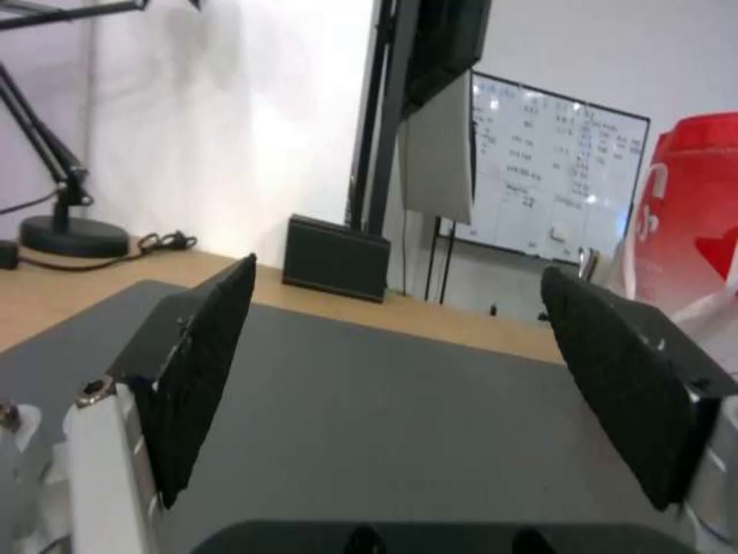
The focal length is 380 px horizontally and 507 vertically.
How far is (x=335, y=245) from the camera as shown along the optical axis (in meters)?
0.719

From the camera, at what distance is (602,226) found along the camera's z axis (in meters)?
3.350

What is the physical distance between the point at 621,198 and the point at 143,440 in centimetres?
386.1

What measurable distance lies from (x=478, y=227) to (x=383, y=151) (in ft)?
7.915

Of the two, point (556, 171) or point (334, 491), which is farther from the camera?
point (556, 171)

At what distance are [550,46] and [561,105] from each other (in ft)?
1.160

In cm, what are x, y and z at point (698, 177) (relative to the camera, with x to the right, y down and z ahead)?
(34.3, -8.1, 39.1)

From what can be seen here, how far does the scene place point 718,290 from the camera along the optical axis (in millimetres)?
384

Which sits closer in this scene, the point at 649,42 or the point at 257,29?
the point at 257,29

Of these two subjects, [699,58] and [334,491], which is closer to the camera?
[334,491]

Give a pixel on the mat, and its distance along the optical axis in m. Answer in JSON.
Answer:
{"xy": [383, 401], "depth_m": 0.388}

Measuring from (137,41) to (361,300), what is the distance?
0.591 metres

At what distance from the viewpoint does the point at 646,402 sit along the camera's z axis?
3.33 inches

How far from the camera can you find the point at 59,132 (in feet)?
2.329

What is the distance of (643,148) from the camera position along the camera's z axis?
3.128 metres

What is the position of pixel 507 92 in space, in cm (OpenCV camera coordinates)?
(107.5, -109.6, 292.7)

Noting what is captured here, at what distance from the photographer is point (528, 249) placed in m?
3.280

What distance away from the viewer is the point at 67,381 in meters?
0.298
